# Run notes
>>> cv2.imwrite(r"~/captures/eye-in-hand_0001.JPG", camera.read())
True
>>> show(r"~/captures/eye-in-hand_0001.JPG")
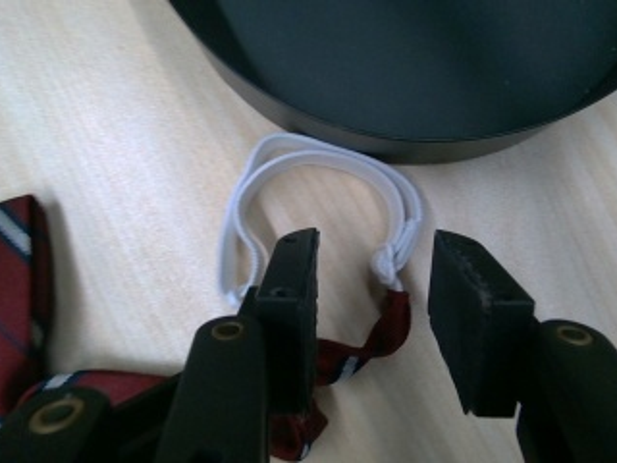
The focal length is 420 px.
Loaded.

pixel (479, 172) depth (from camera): 12.4 cm
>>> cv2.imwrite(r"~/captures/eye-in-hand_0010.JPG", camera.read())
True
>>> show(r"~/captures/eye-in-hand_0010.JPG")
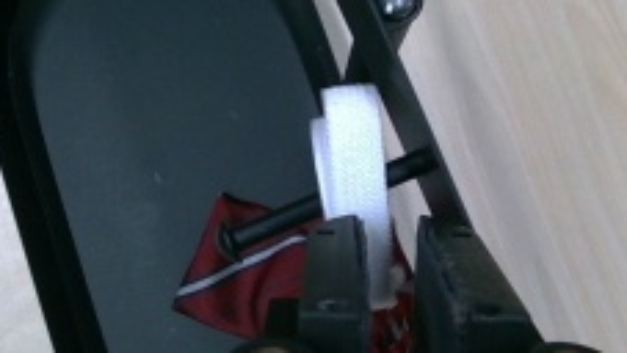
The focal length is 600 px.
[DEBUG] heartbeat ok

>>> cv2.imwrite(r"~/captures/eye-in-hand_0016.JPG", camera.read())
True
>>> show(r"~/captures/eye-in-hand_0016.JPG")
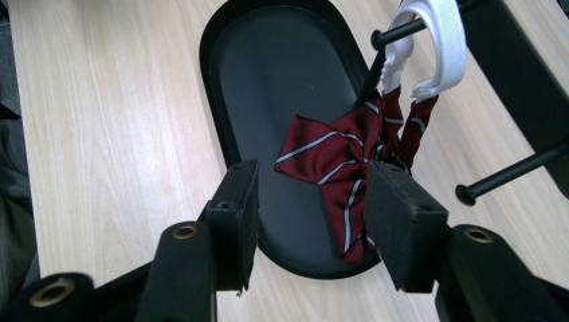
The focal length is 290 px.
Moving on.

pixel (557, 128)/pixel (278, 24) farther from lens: Pixel (278, 24)
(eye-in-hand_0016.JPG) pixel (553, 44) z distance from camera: 31.7 cm
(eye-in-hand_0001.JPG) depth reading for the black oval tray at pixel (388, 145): 10.3 cm
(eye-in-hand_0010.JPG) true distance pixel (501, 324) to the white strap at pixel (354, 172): 4.0 cm
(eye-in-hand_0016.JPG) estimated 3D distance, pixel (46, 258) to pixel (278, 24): 33.3 cm
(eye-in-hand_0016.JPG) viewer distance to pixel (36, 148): 30.3 cm
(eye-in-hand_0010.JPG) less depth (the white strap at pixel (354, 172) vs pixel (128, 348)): The white strap at pixel (354, 172)
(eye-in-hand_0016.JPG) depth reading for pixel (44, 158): 29.9 cm
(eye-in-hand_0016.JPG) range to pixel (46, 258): 27.5 cm
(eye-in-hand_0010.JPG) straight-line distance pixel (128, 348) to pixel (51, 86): 13.3 cm
